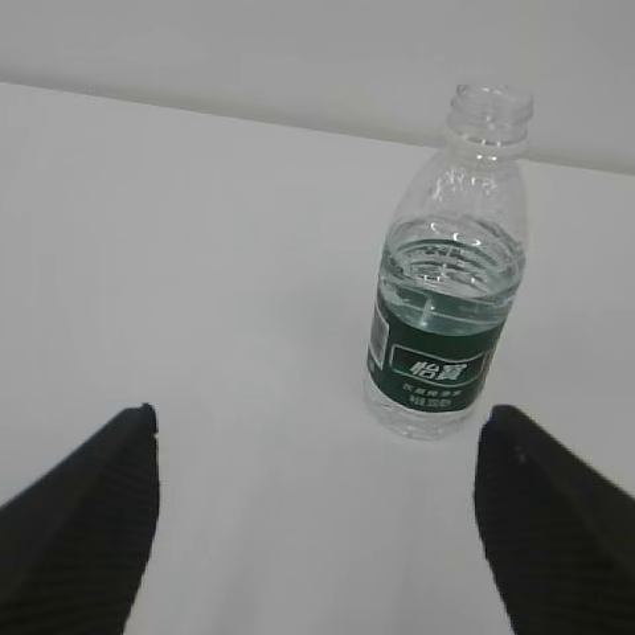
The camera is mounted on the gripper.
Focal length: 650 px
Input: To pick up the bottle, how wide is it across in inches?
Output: That'd be about 2 inches.
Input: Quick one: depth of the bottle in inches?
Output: The depth is 11 inches.
